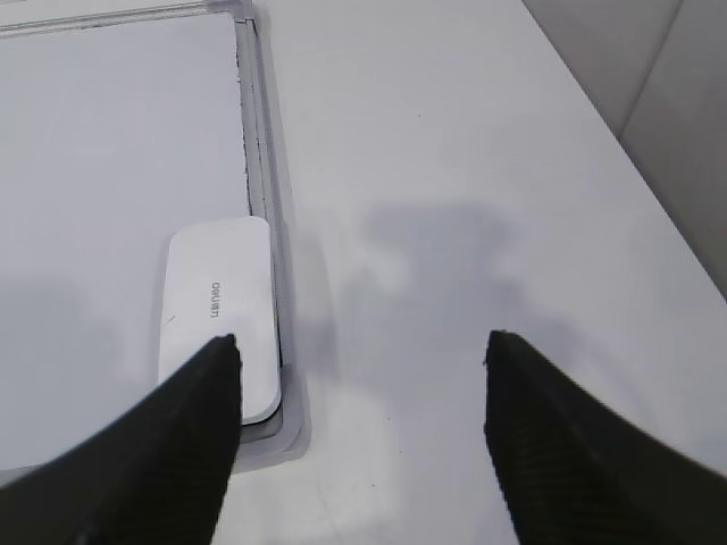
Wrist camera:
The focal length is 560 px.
How distant is the eraser at pixel (218, 312) from point (381, 147)? Measure in cm. Return JSON. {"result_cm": 20.3}
Tell me how far into the scene the eraser at pixel (218, 312) sits, measured from the camera. Measure in cm. Return JSON. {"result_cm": 30.5}
Please determine how far apart point (392, 414) and point (528, 38) are. Measure in cm. Return JSON. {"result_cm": 39.0}
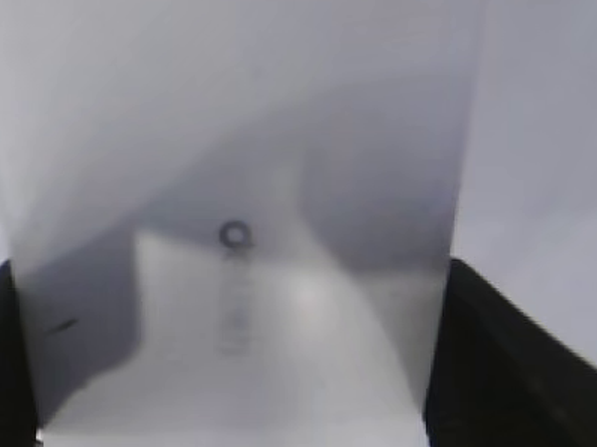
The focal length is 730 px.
How distant is the eraser at pixel (227, 159) from point (539, 231)? Measure in cm. Return JSON. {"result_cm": 15.7}
Tell me how far into the scene point (539, 231) sits, measured from the camera. Measure in cm. Return JSON. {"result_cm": 22.6}
Please determine how far apart point (195, 41) and point (246, 227) are. Measure in cm. Return JSON. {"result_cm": 2.6}
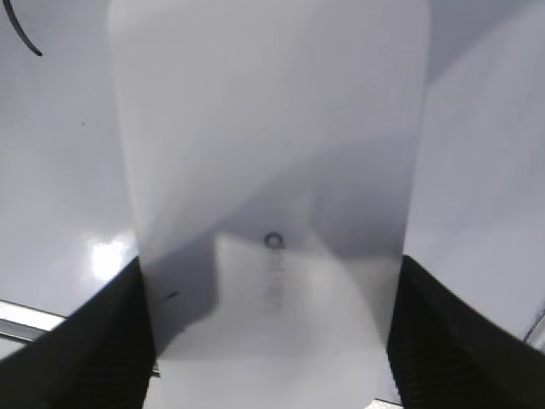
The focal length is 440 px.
How distant is point (384, 202) from the eraser at pixel (269, 150)? Measure in cm. Return JSON. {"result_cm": 2.8}
Tell me how far into the scene point (244, 351) sits, measured from the camera. Measure in cm. Return JSON. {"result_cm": 11.1}
Please determine how far apart point (77, 7) and point (538, 388) are. Measure in cm. Return JSON. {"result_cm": 18.0}
